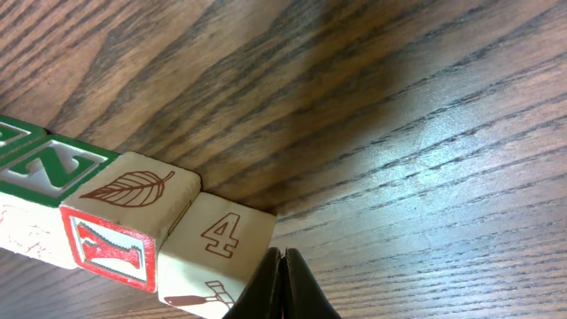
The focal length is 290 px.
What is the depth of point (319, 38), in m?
0.074
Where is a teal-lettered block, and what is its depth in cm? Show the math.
Position in the image: (46, 168)
Endpoints: (26, 254), (65, 137)
Apparent size = sqrt((65 - 26)^2 + (254 - 137)^2) = 123 px
Actual size ≈ 4.2 cm
Depth = focal length * actual size / apparent size = 290 * 4.2 / 123 = 9.9 cm
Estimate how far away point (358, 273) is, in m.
0.117
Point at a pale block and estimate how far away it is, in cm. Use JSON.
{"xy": [122, 212], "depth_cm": 8.4}
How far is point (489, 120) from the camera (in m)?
0.076
